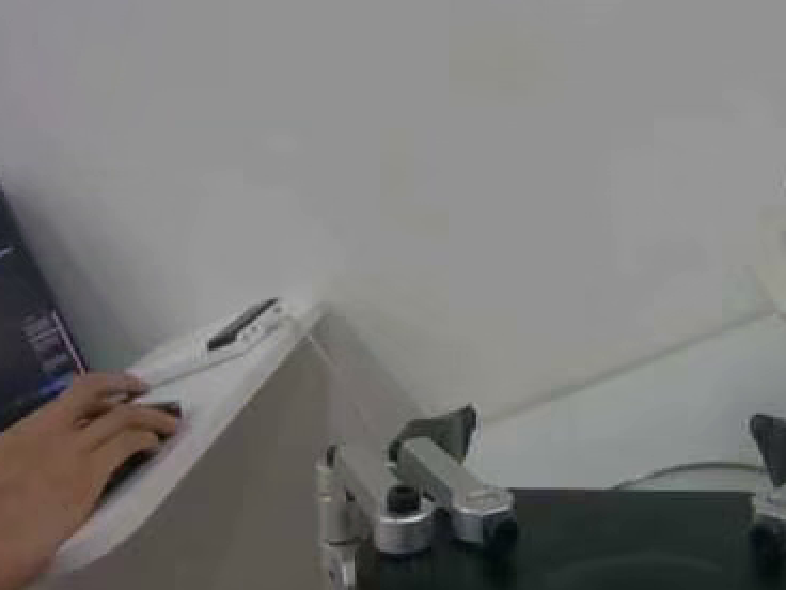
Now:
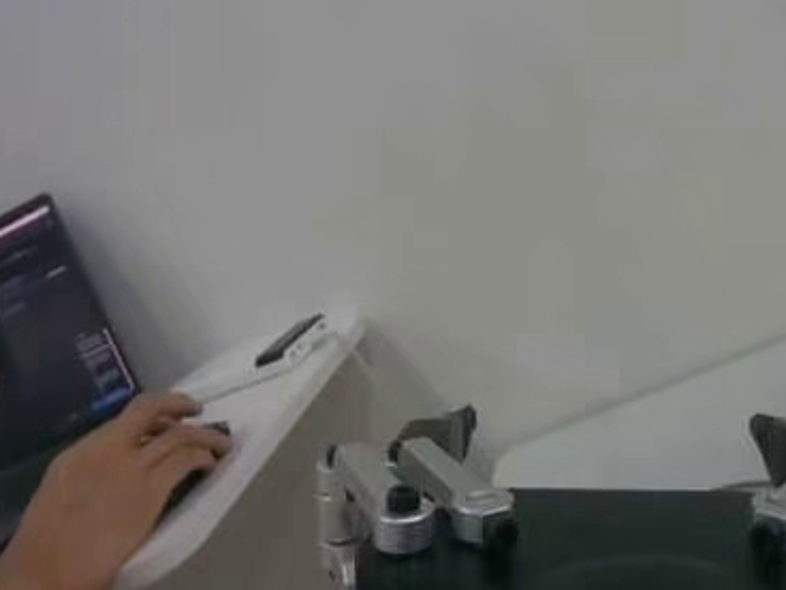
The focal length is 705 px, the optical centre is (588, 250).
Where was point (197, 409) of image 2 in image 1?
[143, 390]
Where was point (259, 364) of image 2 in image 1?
[211, 347]
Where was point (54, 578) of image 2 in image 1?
out of view
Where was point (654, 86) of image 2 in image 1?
[611, 71]
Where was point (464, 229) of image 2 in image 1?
[421, 213]
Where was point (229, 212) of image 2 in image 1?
[182, 194]
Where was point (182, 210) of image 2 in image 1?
[134, 192]
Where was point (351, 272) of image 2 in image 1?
[307, 256]
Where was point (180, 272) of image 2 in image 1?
[132, 255]
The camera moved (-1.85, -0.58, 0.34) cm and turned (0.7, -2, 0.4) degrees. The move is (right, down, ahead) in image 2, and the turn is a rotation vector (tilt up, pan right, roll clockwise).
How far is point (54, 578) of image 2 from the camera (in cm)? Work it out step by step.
In image 1: out of view, so can't triangulate
Depth by eye ≈ 38.8 cm
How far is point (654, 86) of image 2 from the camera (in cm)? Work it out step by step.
In image 1: (611, 71)
Lens distortion: small
With the camera's turn undone = (611, 71) rotated by (-0.7, 2, -0.4) degrees = (634, 80)
Shift in x = 634 − 654 = -20 px
Pixels from centre = 634 − 588 = 46 px
Depth = (focal length × move right − pixels from centre × move ahead) / shift = (705 × (-1.85) − 46 × 0.34) / (-20) = (-1304.25 − 15.64) / (-20) = -1319.89 / (-20) = 66.0 cm
